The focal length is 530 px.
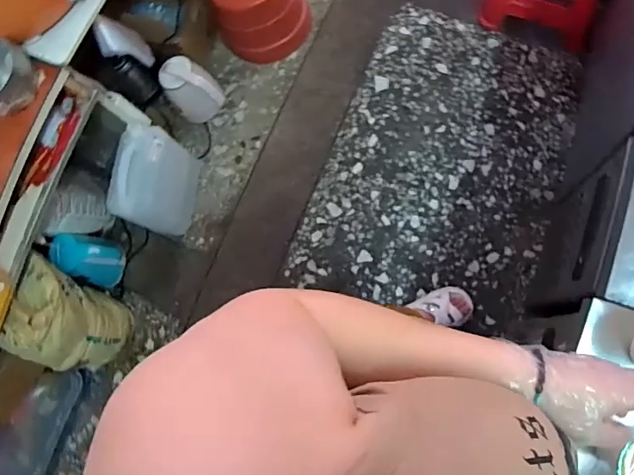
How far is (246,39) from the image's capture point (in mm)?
1549

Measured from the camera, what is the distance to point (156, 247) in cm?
161.1

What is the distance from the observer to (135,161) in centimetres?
128.2

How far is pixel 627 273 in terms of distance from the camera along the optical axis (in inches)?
25.61

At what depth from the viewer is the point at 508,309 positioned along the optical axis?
1.343 m

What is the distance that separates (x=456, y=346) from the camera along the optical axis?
0.367 meters

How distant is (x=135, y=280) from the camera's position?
1607 millimetres

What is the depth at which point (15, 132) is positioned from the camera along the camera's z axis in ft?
2.982
